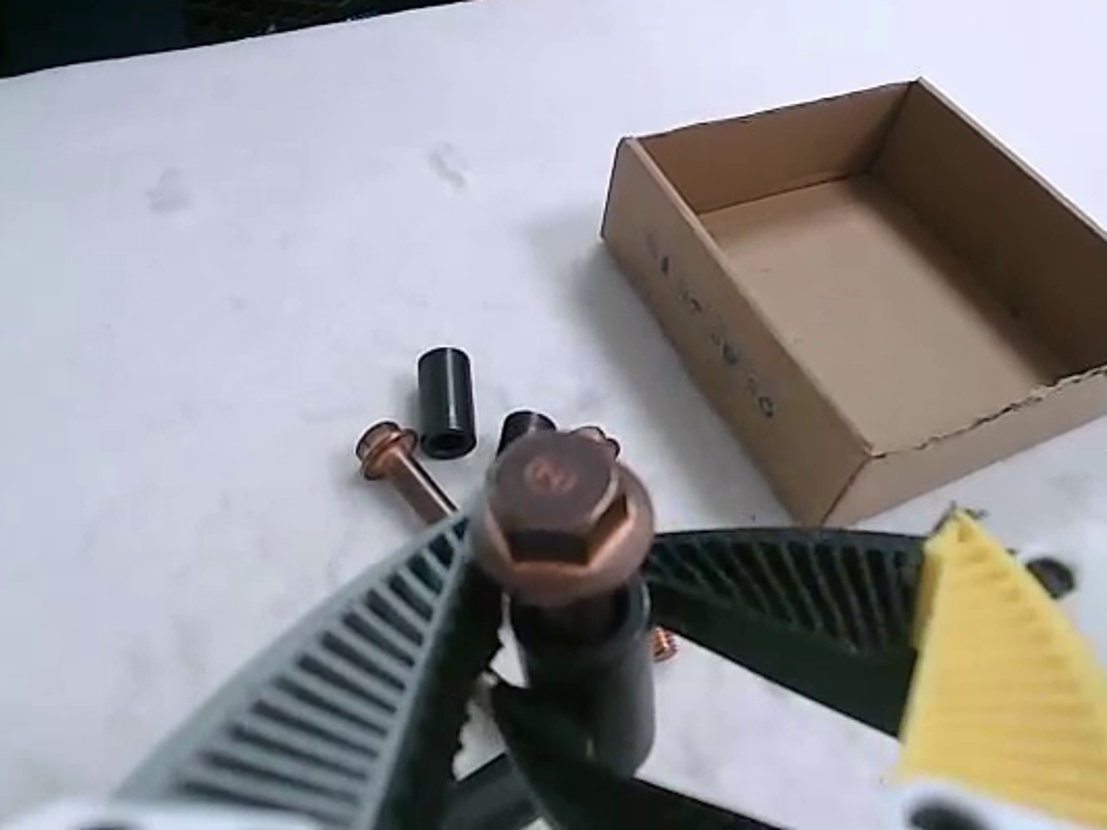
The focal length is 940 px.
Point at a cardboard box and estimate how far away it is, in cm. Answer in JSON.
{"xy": [721, 342], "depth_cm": 36.5}
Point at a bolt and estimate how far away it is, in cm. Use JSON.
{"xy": [558, 504], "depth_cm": 12.1}
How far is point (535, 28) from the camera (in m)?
0.560
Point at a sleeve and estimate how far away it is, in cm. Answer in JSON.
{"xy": [602, 666], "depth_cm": 13.0}
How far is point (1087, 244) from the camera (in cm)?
39.9
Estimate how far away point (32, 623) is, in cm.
29.6
